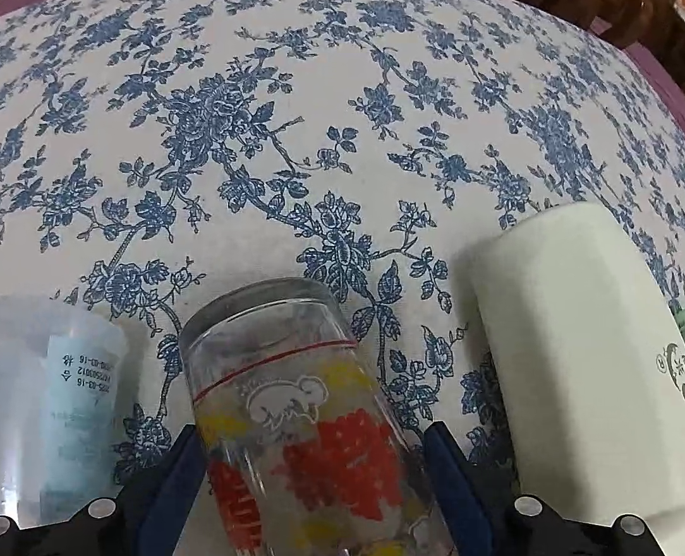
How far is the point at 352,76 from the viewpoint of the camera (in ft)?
0.74

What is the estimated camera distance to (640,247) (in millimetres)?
217

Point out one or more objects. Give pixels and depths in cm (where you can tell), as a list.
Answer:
- cream metal mug [595, 382]: 9.4 cm
- clear glass cup [311, 457]
- clear plastic cup [45, 407]

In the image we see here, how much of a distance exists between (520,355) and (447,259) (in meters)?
0.07

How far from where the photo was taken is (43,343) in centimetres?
8.6

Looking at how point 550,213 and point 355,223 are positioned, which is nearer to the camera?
point 550,213

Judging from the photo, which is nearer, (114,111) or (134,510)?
(134,510)

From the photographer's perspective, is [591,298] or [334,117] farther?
[334,117]

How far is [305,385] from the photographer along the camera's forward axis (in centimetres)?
9.3

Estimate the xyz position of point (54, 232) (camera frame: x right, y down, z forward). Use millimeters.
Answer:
(-139, -28, 152)

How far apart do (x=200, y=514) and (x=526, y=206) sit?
0.727ft

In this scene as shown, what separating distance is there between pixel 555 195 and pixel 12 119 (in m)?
0.36

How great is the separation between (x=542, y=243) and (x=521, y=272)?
12mm

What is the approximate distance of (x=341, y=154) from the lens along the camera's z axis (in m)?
0.19

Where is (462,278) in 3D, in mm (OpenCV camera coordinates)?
(56, -1, 176)

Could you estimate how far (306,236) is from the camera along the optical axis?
0.17 meters

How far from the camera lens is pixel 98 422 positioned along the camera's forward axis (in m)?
0.10

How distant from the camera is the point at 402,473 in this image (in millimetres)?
87
